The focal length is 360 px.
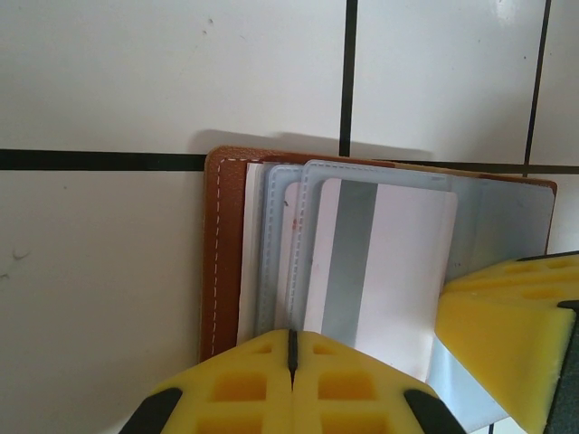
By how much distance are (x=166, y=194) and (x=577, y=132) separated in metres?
0.19

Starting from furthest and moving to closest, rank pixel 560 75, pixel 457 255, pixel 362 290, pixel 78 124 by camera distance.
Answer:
pixel 560 75
pixel 457 255
pixel 362 290
pixel 78 124

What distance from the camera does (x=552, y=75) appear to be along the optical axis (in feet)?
0.50

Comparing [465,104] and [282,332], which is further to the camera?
[465,104]

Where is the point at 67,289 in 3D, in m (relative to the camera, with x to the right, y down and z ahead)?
(-0.047, 0.015, 0.076)

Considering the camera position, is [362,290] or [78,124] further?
[362,290]

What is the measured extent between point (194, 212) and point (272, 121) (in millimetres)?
31

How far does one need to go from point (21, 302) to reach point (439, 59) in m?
0.13

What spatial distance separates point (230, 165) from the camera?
0.274 ft

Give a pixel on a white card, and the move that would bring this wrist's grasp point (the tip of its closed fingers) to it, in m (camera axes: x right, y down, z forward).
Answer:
[389, 262], offset (0.029, -0.021, 0.015)

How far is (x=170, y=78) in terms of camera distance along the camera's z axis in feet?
0.26

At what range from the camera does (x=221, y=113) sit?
3.38 inches

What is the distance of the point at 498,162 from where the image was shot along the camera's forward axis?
14.3 centimetres

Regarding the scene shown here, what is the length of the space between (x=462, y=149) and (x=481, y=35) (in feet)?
0.13

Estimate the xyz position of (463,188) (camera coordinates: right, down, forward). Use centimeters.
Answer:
(6.1, -1.1, 12.4)

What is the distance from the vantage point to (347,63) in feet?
0.33

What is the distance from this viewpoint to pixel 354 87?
10.3cm

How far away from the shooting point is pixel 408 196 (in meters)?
0.11
